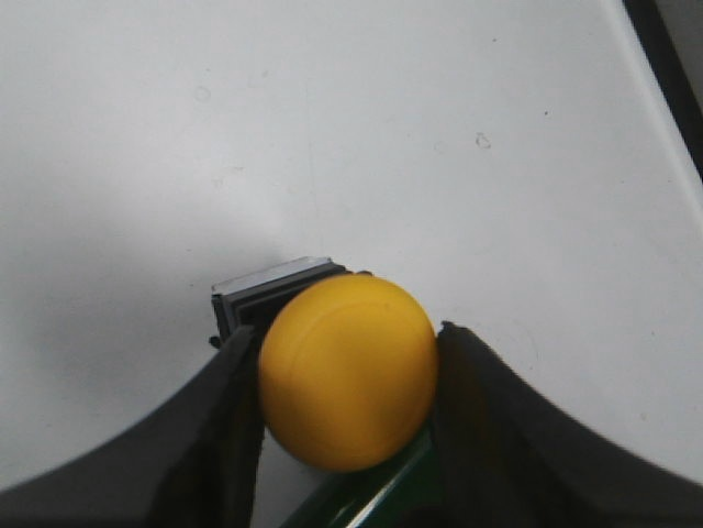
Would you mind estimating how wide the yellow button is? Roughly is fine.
It measures about 4 centimetres.
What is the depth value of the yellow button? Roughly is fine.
The camera is 11 centimetres from the yellow button.
